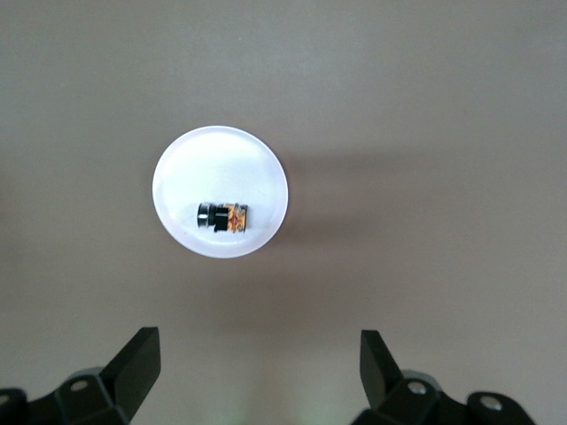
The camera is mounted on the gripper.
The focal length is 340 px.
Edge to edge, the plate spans 18.4 cm.
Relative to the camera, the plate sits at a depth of 47.3 cm.
